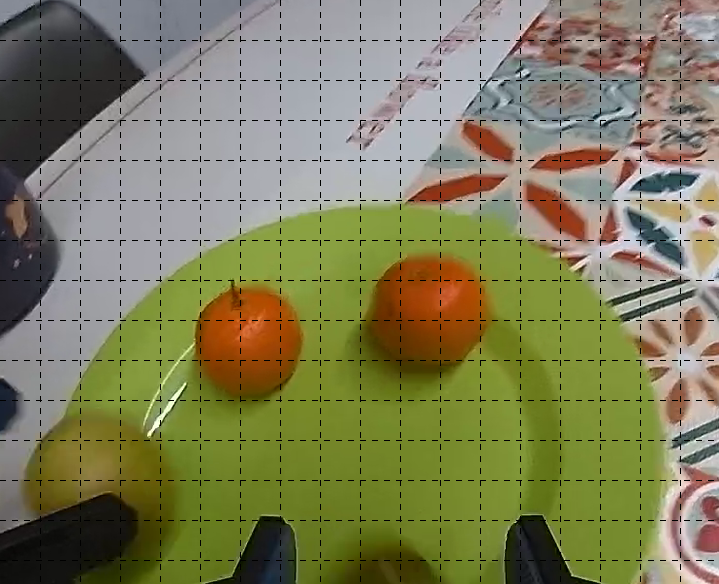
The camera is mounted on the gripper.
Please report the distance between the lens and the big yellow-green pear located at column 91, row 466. 0.152 m
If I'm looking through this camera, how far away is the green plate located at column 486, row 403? 0.205 m
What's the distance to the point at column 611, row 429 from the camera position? 0.177 m
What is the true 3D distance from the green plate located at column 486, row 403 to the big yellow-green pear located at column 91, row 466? 0.133 m
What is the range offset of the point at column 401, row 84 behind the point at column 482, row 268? 0.151 m
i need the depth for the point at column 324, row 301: 0.248 m
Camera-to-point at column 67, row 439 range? 0.154 m
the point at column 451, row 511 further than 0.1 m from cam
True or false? true
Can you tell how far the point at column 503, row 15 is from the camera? 0.450 m
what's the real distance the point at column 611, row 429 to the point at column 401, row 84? 0.282 m
